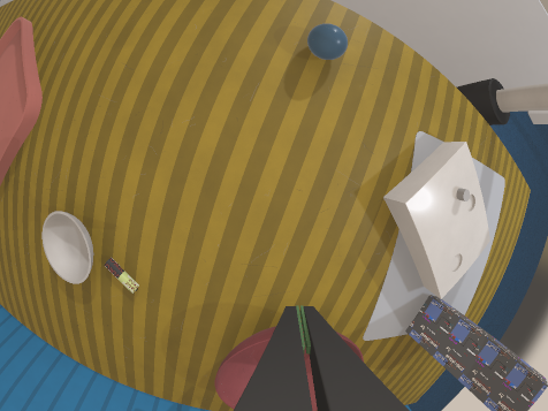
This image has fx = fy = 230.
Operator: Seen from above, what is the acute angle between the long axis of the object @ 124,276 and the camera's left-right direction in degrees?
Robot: 48
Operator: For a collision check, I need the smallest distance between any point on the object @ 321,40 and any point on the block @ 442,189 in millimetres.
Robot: 163
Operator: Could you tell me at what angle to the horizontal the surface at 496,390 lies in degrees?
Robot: 77
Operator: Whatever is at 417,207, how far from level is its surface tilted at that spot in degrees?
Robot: 0
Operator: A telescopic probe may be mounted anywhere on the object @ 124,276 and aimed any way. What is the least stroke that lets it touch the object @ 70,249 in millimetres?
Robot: 15
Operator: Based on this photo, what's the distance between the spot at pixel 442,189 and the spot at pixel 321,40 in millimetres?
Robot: 209
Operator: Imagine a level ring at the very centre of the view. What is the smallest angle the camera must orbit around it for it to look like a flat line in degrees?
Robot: 78
